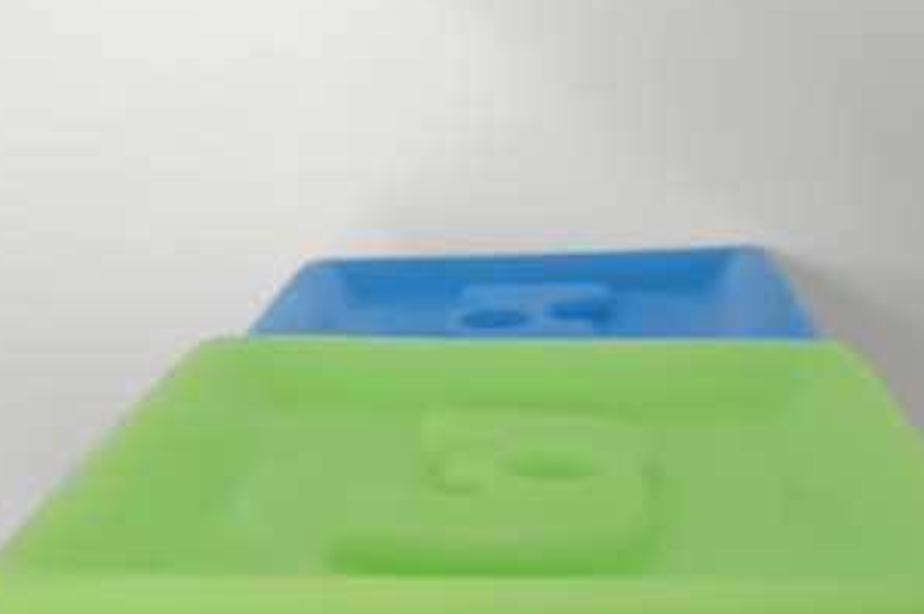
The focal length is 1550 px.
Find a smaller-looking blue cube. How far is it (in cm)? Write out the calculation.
Position in the image: (676, 290)
Edges: (280, 293), (793, 293)
Apparent size = 793 - 280 = 513 px
True size ~ 5.3 cm
Distance from the camera = focal length * true size / apparent size = 1550 * 5.3 / 513 = 16.0 cm
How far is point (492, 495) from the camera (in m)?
0.095
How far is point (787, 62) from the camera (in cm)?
17.3
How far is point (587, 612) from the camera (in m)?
0.081
